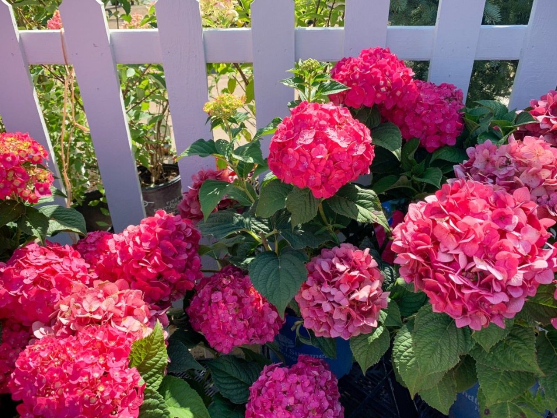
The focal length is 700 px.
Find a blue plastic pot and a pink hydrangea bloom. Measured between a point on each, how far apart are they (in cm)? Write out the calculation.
Blue plastic pot: at (312, 351), depth ≈ 116.6 cm
Pink hydrangea bloom: at (105, 310), depth ≈ 97.1 cm
Gap in the image plane ≈ 31.1 cm
Depth gap = 116.6 − 97.1 = 19.5 cm
Distance = √(gap in the image plane² + depth gap²) = √(31.1² + 19.5²) = 36.7 cm
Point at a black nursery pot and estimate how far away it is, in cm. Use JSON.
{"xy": [162, 191], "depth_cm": 176.1}
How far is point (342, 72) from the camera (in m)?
1.11
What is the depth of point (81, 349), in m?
0.90
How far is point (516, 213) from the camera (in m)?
0.88
